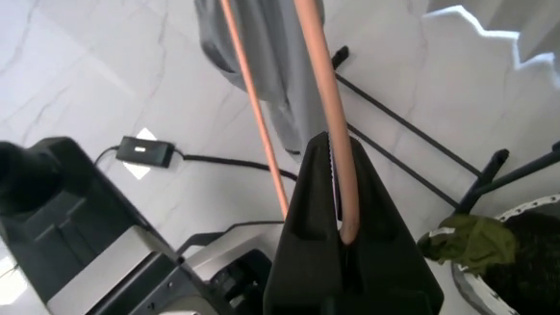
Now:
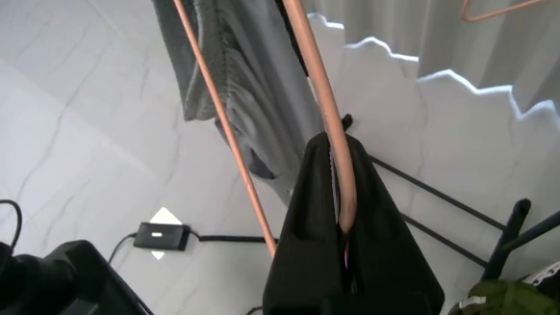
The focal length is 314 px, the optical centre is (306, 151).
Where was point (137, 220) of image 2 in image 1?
[119, 133]
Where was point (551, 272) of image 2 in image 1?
[518, 211]
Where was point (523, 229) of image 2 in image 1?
[498, 176]
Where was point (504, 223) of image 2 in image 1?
[481, 169]
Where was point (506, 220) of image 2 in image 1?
[483, 167]
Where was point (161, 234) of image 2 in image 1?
[144, 149]
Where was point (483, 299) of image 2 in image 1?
[452, 229]
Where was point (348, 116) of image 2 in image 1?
[345, 48]
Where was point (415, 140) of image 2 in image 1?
[409, 80]
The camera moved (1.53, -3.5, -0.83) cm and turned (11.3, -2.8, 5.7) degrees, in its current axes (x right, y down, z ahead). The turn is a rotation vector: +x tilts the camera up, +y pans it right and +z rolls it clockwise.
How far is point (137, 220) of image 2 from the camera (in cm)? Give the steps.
Match in image 1: (119, 133)
Lens distortion: small
Without the rotation = (119, 133) rotated by (-11.3, 2.8, -5.7) degrees = (139, 213)
Shift in y = 213 - 220 = -7 px, too small to triangulate
Estimated depth: about 135.8 cm
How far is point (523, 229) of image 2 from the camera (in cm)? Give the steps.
Match in image 1: (498, 176)
Lens distortion: small
Without the rotation = (498, 176) rotated by (-11.3, 2.8, -5.7) degrees = (531, 220)
Shift in y = 220 - 229 = -9 px, too small to triangulate
Estimated depth: about 102.7 cm
